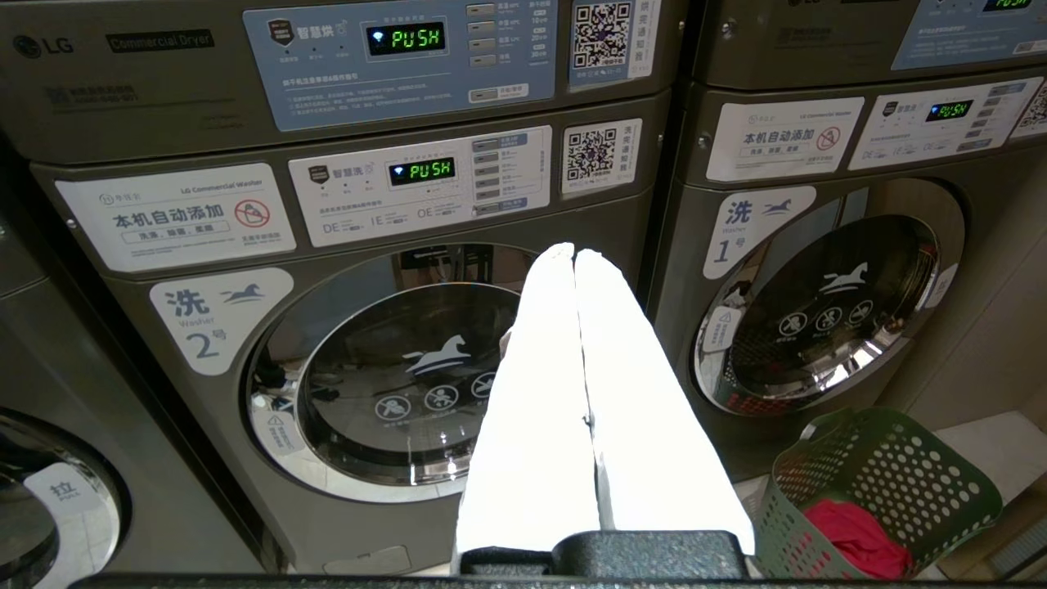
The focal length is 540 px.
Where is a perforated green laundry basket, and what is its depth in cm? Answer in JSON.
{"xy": [875, 475], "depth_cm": 121.1}
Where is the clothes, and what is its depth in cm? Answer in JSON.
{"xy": [855, 536], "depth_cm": 117.0}
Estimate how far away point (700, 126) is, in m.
0.678
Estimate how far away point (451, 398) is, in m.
0.856
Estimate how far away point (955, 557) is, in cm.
113.4
